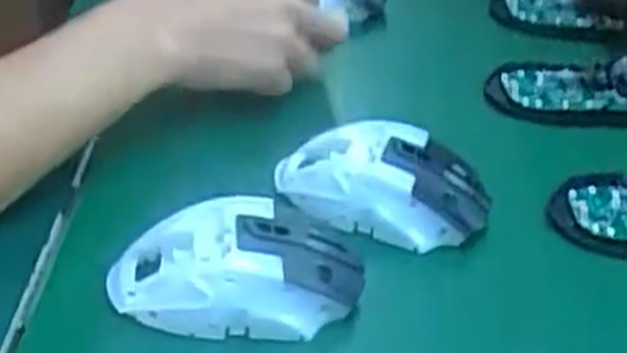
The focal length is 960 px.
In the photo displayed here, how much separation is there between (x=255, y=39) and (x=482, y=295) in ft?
0.623

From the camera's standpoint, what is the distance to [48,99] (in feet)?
1.719

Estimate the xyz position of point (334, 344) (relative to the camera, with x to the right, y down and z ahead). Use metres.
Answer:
(0.010, 0.079, 0.454)

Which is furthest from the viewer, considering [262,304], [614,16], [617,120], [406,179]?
[614,16]

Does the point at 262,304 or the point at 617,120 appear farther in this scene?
the point at 617,120

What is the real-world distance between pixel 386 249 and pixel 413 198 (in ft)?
0.104

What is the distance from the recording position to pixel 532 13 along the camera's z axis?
0.726m

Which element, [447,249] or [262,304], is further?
[447,249]

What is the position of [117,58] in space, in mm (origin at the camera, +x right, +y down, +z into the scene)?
(-106, -64, 533)

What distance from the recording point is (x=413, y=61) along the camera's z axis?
67.3 centimetres

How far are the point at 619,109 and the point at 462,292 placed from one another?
206mm

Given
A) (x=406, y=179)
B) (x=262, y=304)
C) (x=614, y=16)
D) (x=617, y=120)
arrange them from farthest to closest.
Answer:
(x=614, y=16)
(x=617, y=120)
(x=406, y=179)
(x=262, y=304)

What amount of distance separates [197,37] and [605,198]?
245 millimetres

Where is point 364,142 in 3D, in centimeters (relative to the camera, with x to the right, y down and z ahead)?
(2.7, -1.8, 51.4)

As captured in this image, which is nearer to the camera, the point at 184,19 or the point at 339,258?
the point at 339,258

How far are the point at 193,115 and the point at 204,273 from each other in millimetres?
156

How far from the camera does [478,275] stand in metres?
0.509

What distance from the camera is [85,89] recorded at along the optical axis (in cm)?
53.1

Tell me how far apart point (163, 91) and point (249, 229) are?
0.138 m

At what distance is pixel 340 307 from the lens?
1.493 feet

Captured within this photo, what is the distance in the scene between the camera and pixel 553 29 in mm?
721

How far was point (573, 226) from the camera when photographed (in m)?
0.522

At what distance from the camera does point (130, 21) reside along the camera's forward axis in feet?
1.717
